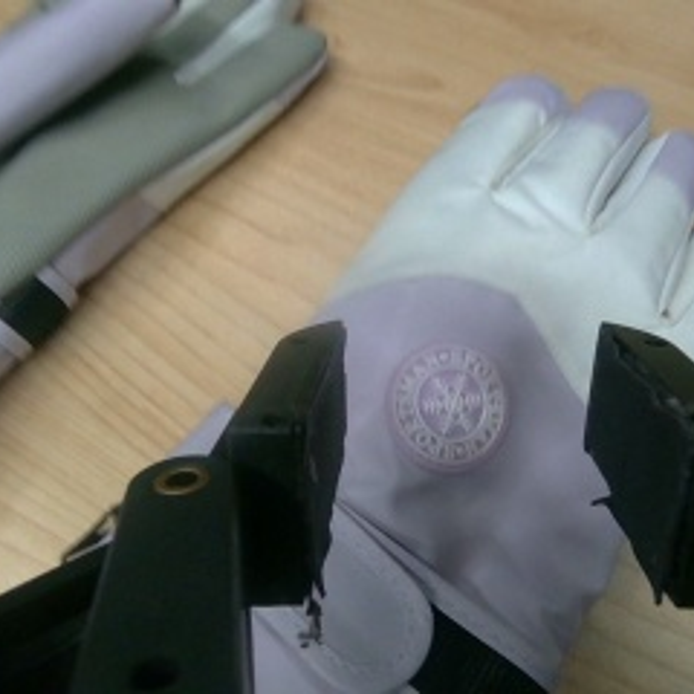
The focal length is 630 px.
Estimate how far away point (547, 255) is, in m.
0.18
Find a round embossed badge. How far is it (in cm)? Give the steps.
Pixel: (446, 388)
Endpoints: (449, 345), (449, 469)
Size in the image = 469 - 345 = 124 px
True size ~ 3.2 cm
Distance from the camera = focal length * true size / size in the image = 630 * 3.2 / 124 = 16.3 cm
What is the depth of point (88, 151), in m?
0.20
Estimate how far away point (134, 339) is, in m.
0.20
